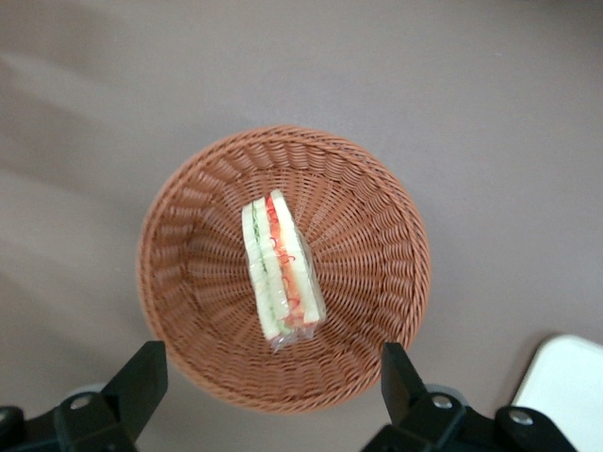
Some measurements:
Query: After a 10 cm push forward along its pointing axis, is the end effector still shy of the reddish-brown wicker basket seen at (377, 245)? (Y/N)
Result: Y
